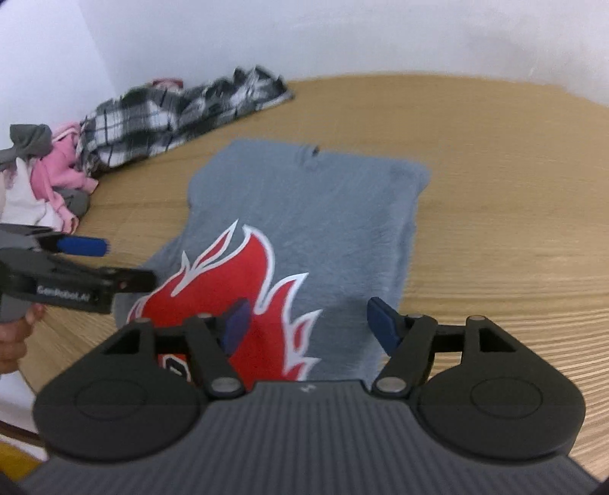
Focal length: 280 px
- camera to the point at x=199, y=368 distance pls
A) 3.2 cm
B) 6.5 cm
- B
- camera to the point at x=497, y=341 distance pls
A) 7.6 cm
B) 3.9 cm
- A
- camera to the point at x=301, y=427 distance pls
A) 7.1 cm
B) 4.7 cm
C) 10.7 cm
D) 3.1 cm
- B
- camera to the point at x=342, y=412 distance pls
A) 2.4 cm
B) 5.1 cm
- B
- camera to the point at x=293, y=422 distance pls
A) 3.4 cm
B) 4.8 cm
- B
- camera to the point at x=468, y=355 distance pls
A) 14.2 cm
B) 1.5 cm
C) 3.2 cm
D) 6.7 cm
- D
